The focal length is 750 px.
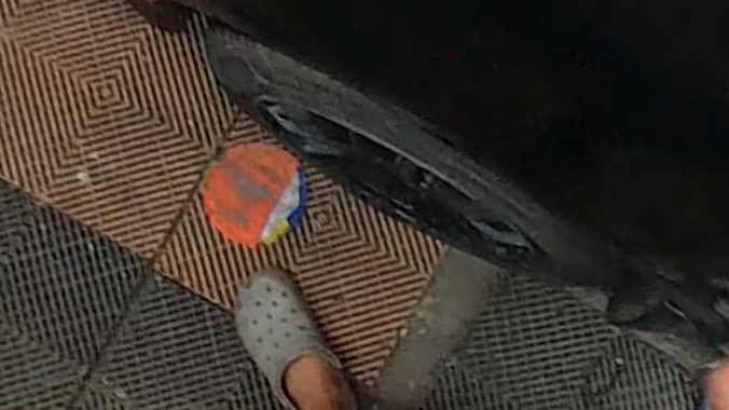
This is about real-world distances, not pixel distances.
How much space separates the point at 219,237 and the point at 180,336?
0.549 feet

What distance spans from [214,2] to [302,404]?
0.652 metres

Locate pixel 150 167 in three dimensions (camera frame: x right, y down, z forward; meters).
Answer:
(-0.349, -0.061, 1.229)

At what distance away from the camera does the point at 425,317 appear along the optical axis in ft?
4.074

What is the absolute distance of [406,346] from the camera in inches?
48.60

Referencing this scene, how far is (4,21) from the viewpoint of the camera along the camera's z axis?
1243 mm

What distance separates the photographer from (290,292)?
1180 millimetres

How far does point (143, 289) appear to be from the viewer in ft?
3.962

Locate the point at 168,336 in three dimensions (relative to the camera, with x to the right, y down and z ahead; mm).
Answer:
(-312, 209, 1200)

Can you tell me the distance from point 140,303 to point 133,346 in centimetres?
6.9

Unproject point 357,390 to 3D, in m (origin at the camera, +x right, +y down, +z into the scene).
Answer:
(-0.011, 0.297, 1.210)

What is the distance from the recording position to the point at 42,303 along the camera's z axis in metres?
1.201

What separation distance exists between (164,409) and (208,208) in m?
0.326

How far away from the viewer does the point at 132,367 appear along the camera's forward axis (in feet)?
3.942

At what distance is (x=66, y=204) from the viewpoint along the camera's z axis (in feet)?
3.974

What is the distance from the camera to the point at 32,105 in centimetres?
123.2

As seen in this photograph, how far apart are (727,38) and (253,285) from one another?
0.820 meters

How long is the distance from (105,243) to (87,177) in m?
0.111
